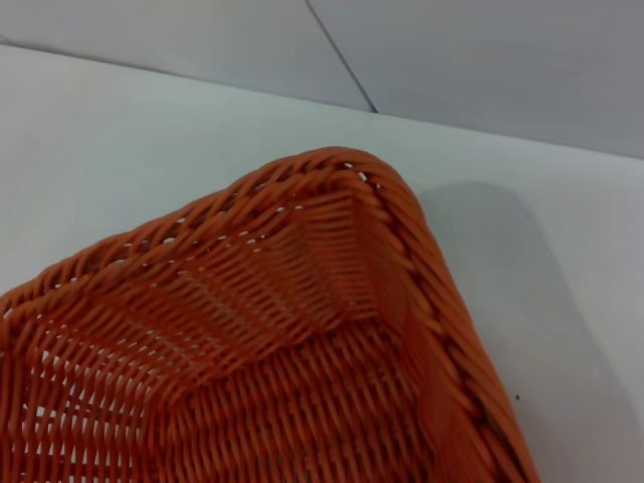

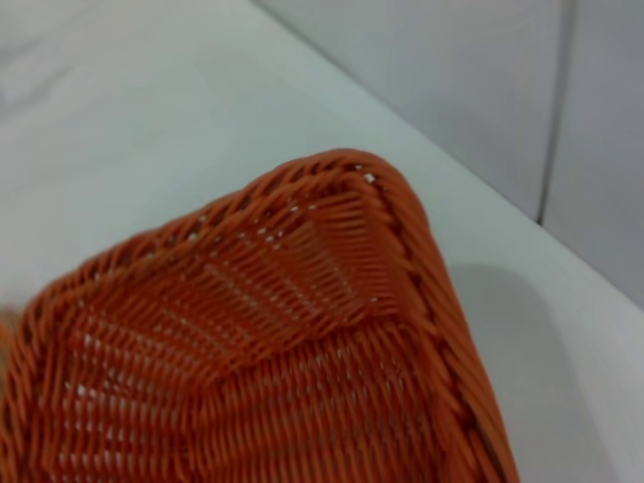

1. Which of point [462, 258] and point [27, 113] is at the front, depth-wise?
Point [462, 258].
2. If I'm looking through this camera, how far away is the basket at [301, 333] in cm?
34.5 centimetres.
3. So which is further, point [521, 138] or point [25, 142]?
Point [25, 142].
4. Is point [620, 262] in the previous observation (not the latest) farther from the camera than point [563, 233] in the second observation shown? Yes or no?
No.
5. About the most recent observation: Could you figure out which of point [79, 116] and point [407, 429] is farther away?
Point [79, 116].
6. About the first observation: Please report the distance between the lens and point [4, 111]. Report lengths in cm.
50.3 centimetres.
